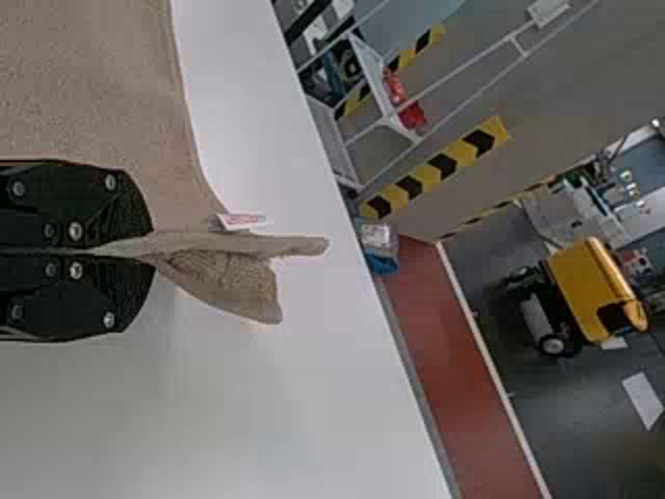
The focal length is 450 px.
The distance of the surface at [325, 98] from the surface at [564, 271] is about 237 cm.
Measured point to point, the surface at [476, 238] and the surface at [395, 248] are 194 cm apart.
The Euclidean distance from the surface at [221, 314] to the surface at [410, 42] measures 240 cm.
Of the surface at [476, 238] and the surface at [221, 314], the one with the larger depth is the surface at [476, 238].
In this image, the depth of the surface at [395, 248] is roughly 222 cm.
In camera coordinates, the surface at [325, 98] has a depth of 273 cm.
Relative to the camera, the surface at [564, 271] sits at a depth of 368 cm.
